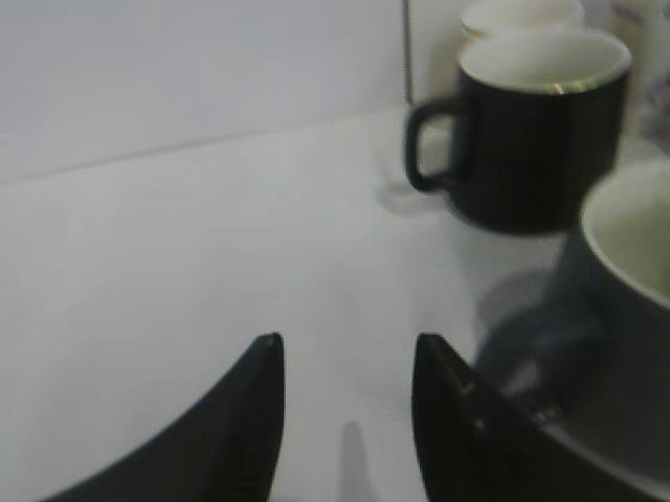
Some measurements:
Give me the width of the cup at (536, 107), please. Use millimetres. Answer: roughly 103 mm
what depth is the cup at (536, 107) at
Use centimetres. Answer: roughly 24.0 cm
